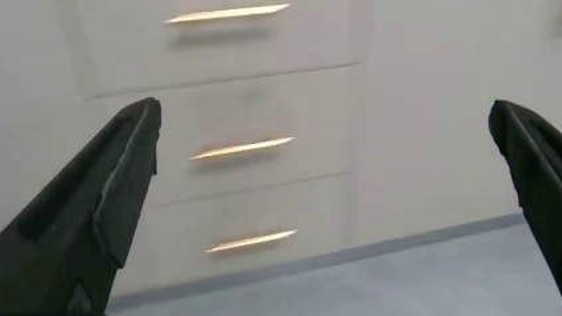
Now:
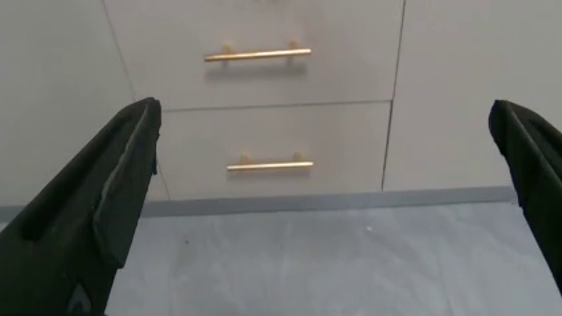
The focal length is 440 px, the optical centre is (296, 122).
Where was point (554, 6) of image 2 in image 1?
[461, 87]
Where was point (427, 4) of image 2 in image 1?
[371, 95]
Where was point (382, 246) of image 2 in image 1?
[349, 298]
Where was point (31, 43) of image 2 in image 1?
[22, 161]
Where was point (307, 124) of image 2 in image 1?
[278, 201]
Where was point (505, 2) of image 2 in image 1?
[426, 88]
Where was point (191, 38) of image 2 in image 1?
[178, 141]
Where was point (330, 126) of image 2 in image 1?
[298, 199]
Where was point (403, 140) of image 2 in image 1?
[358, 203]
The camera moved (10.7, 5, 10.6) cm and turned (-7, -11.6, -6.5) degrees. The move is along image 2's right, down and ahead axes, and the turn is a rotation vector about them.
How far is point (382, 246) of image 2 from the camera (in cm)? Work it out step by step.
In image 1: (349, 298)
Lens distortion: small
Corrected for the turn = (349, 298) rotated by (7, 11.6, 6.5) degrees = (421, 254)
Parallax in x = 421 − 382 = 39 px
Pixels from centre = 421 − 296 = 125 px
Depth = (focal length × move right − pixels from centre × move ahead) / parallax = (440 × 10.7 − 125 × 10.6) / 39 = (4708 − 1325) / 39 = 3383 / 39 = 86.7 cm
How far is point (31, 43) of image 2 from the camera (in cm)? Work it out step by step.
In image 1: (22, 161)
Lens distortion: small
Corrected for the turn = (22, 161) rotated by (7, 11.6, 6.5) degrees = (133, 82)
Parallax in x = 133 − 31 = 102 px
Pixels from centre = 133 − 296 = -163 px
Depth = (focal length × move right − pixels from centre × move ahead) / parallax = (440 × 10.7 − (-163) × 10.6) / 102 = (4708 − (-1727.8)) / 102 = 6435.8 / 102 = 63.1 cm
